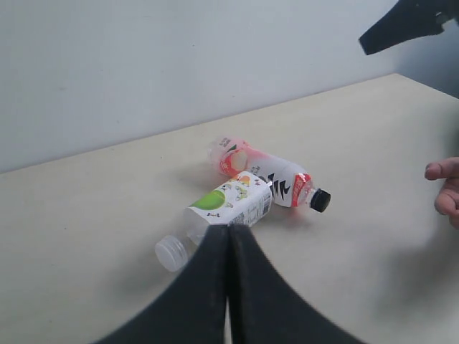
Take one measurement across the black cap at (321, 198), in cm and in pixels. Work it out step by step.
True size: about 2.9 cm
Opposite edges: (315, 210), (325, 191)
Size in pixels = sqrt((325 - 315)^2 + (210 - 191)^2) = 21 px
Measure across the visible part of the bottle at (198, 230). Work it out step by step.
True size: about 17.8 cm
Opposite edges: (158, 257), (270, 183)
Size in pixels = sqrt((270 - 158)^2 + (257 - 183)^2) = 134 px
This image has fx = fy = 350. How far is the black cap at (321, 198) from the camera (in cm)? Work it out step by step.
Distance from the camera = focal length * true size / size in pixels = 350 * 2.9 / 21 = 48.3 cm
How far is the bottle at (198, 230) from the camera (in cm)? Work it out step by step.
Distance from the camera = focal length * true size / size in pixels = 350 * 17.8 / 134 = 46.5 cm
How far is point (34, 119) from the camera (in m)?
0.569
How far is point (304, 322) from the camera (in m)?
0.065
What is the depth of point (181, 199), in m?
0.544
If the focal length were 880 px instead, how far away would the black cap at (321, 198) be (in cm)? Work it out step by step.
Distance from the camera = focal length * true size / size in pixels = 880 * 2.9 / 21 = 121.5 cm
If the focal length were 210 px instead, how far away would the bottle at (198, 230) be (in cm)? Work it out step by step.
Distance from the camera = focal length * true size / size in pixels = 210 * 17.8 / 134 = 27.9 cm
